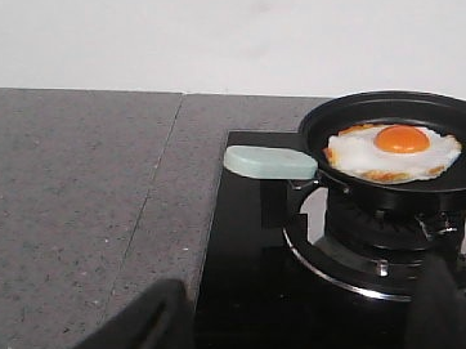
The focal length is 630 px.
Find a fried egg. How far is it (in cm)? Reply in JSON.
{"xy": [376, 152], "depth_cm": 47.1}
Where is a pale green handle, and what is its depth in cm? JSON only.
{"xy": [250, 161], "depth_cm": 36.7}
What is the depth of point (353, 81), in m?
0.732
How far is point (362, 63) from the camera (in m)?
0.721
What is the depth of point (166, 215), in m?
0.527
